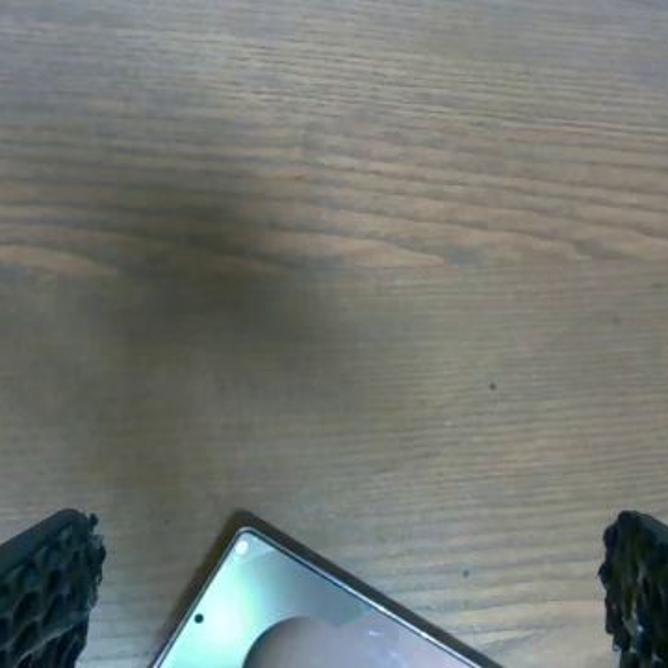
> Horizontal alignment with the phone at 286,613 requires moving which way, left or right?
Left
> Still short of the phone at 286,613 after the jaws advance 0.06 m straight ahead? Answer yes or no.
Yes
